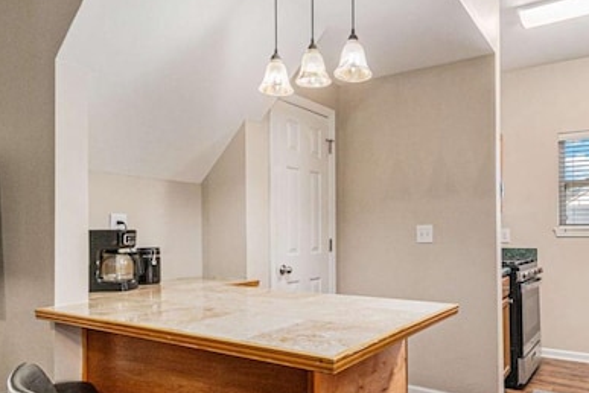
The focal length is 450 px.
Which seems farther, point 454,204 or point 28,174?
point 454,204

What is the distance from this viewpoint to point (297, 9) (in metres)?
2.55

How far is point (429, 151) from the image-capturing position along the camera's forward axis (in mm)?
3130

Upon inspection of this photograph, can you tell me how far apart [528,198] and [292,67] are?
2671 millimetres

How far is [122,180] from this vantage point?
8.89 ft

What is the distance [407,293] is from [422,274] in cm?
19

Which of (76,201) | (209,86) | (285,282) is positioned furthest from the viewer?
(285,282)

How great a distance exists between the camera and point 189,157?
2.87m

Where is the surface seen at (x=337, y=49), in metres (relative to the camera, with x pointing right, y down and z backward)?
(0.29, -0.92, -2.91)

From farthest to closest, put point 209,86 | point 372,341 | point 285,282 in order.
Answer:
point 285,282 > point 209,86 > point 372,341

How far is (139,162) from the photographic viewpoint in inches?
106

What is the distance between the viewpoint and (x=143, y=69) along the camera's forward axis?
229 centimetres

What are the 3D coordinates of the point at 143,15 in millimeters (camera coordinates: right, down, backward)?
(-615, -751, -2078)

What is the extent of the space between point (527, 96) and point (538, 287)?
1837 mm

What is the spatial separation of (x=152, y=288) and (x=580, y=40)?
12.2 ft

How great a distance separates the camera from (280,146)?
10.4 feet

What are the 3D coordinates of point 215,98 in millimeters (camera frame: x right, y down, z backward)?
(-426, -545, -2686)

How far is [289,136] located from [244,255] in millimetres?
926

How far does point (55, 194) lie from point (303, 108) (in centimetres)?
188

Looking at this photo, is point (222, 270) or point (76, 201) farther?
point (222, 270)

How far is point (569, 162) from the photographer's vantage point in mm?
3896

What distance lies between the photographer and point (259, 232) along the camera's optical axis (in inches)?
116

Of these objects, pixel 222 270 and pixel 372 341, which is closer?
pixel 372 341
